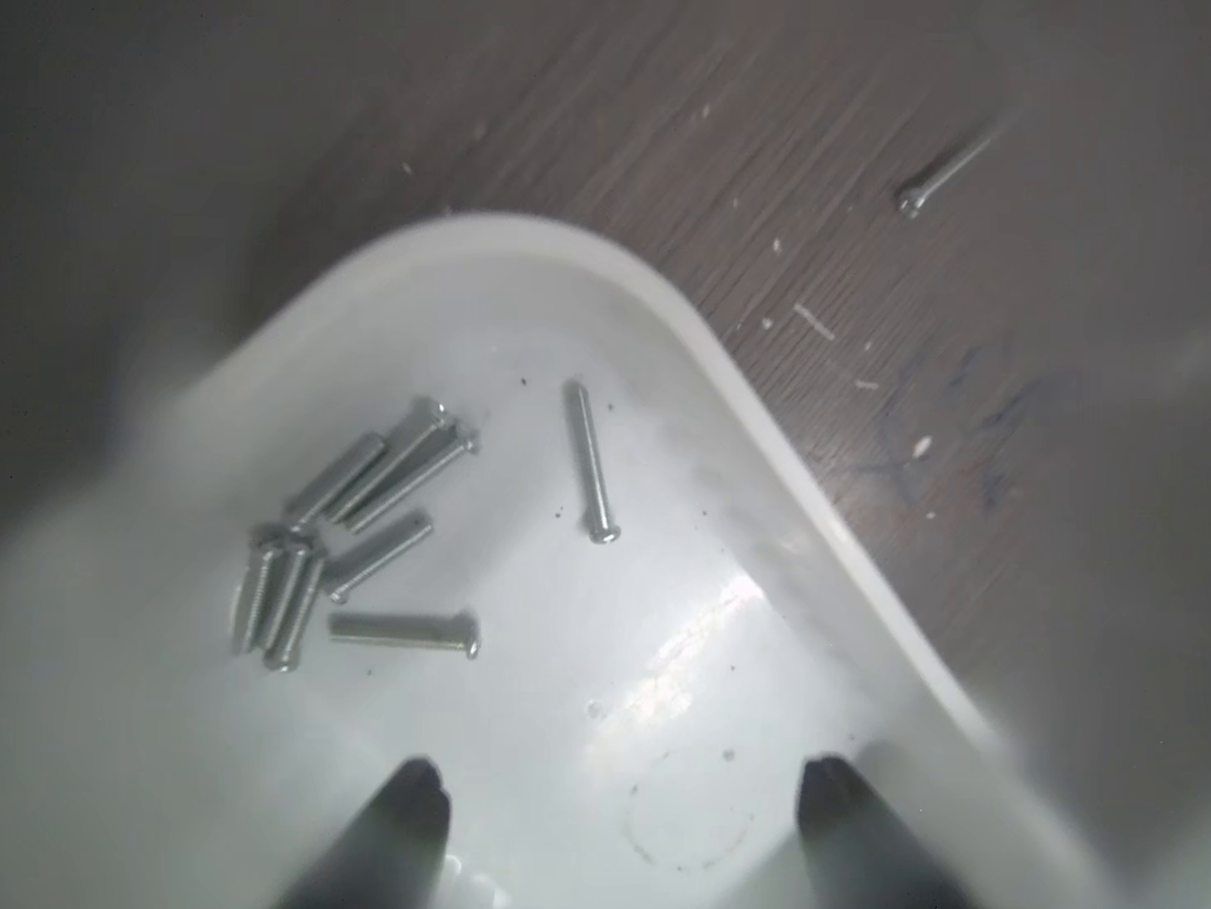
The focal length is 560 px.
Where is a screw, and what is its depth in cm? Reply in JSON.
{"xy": [361, 629], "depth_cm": 16.3}
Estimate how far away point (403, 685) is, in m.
0.169
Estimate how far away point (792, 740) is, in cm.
19.3
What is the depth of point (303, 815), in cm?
17.1
